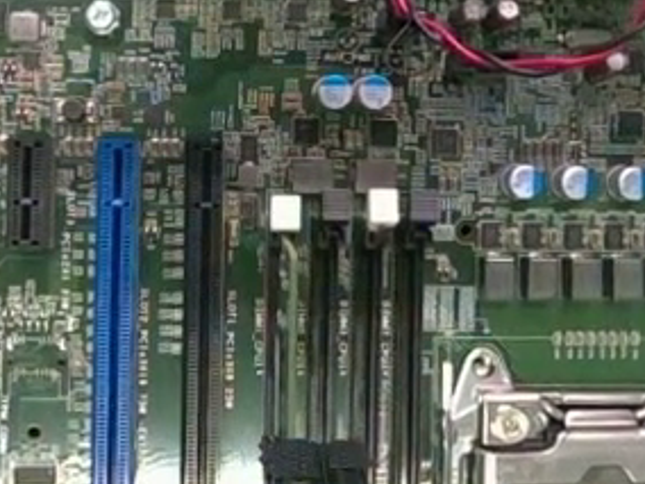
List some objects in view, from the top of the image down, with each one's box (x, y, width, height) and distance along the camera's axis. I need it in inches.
- cylindrical capacitor: [313, 73, 41, 38]; 8.2 in
- cylindrical capacitor: [354, 75, 41, 36]; 8.3 in
- cylindrical capacitor: [500, 164, 45, 38]; 8.3 in

